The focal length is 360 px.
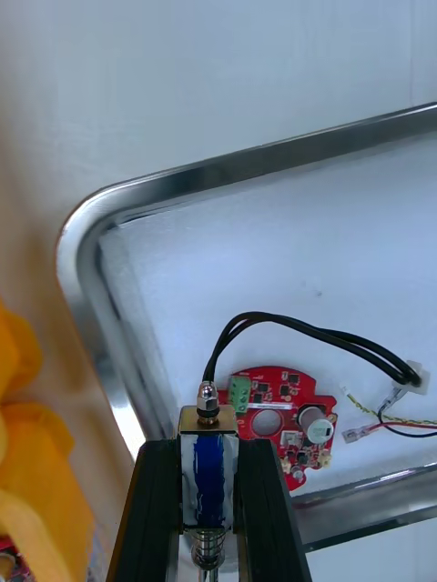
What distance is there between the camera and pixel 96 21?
0.15 m

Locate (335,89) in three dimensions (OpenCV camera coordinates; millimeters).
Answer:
(61, -94, 173)

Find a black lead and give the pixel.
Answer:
[302, 329]

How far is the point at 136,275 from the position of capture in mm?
188

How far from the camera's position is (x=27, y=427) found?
192 mm

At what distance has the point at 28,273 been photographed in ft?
0.61

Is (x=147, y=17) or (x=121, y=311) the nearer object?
(x=147, y=17)

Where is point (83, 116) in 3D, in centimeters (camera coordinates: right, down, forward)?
(-5.9, -7.7, 16.5)

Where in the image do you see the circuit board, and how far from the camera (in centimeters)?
(278,418), 22.1 centimeters

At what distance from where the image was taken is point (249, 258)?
0.629 feet

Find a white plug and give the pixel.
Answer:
(418, 375)

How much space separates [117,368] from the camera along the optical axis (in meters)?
0.18

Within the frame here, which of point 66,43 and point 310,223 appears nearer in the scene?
point 66,43

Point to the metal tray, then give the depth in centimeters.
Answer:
(101,195), 15.0 centimeters

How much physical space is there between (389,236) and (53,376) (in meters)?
0.21

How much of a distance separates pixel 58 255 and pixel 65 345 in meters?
0.07

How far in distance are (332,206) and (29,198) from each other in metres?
0.15

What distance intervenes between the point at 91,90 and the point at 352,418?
9.55 inches

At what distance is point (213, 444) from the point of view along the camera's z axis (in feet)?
0.30

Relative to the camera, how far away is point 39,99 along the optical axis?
16.1cm

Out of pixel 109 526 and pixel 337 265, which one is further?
pixel 109 526
